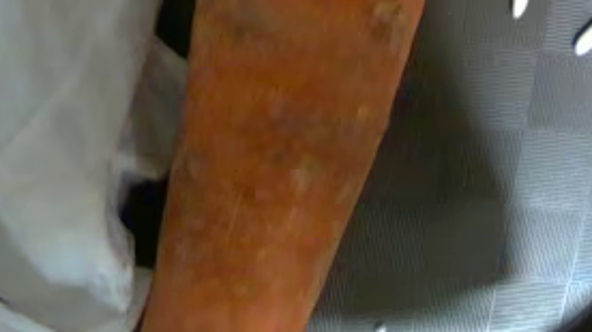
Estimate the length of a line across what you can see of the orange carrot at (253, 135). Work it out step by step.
Actual span ≈ 2.4 cm
Opposite edges: (184, 122), (373, 158)
Span in pixels = √((373 - 184)² + (158 - 122)²) = 192 px
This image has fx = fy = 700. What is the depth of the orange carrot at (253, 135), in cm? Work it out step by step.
Depth = focal length · actual span / span in pixels = 700 · 2.4 / 192 = 8.8 cm
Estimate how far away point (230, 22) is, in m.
0.080
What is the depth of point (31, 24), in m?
0.082
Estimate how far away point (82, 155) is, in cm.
8.7
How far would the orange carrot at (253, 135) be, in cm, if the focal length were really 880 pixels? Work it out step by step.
Depth = focal length · actual span / span in pixels = 880 · 2.4 / 192 = 11.0 cm
